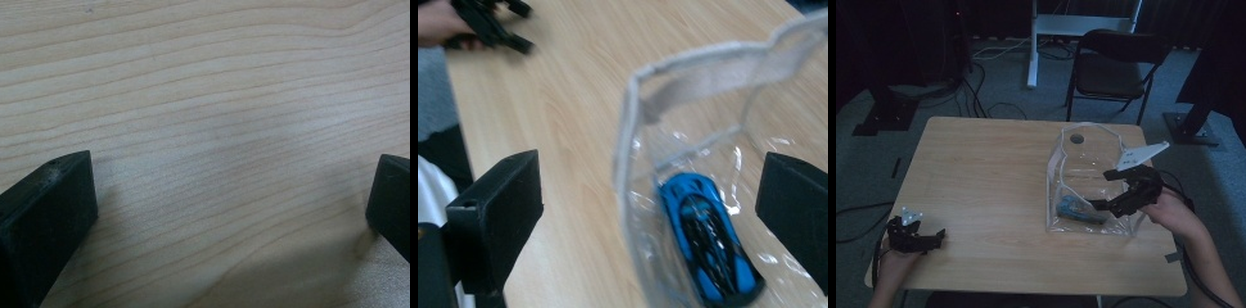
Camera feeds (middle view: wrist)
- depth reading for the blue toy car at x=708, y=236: 0.294 meters
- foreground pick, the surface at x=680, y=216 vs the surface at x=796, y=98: the surface at x=680, y=216
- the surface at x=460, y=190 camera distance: 0.389 meters
